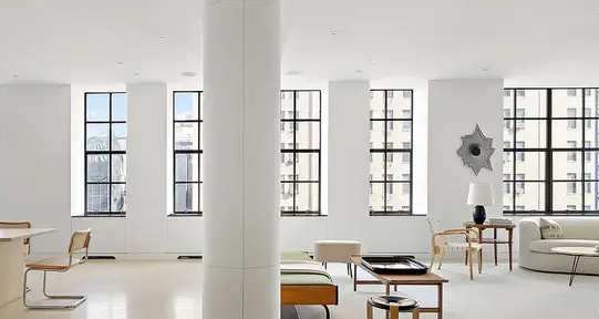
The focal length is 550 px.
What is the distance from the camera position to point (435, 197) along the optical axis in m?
10.1

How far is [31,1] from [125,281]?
148 inches

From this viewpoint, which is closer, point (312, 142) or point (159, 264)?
point (159, 264)

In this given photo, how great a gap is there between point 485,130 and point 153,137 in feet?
19.4

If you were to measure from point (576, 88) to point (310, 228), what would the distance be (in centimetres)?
565

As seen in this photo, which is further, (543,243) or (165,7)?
(543,243)

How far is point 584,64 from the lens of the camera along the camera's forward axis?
358 inches

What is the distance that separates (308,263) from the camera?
20.3 ft

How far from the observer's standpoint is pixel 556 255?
27.9 feet

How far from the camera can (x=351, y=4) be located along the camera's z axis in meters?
5.96

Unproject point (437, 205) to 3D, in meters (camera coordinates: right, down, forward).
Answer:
(2.40, 0.83, 10.04)

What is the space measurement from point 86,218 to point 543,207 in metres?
8.56

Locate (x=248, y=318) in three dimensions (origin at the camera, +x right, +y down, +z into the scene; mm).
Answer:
(-335, 1032, 3505)

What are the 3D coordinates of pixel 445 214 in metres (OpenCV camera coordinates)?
(2.54, 0.99, 10.05)

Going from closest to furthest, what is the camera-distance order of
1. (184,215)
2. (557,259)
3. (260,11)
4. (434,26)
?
(260,11), (434,26), (557,259), (184,215)

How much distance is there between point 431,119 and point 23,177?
7452 mm

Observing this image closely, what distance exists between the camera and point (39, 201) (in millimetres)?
9662

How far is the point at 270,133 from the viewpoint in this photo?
3629mm

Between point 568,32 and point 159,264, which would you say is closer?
point 568,32

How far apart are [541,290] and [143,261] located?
6097 mm

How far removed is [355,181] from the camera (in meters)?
10.1

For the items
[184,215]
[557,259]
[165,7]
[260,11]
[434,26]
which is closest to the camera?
[260,11]

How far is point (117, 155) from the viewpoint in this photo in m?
10.6
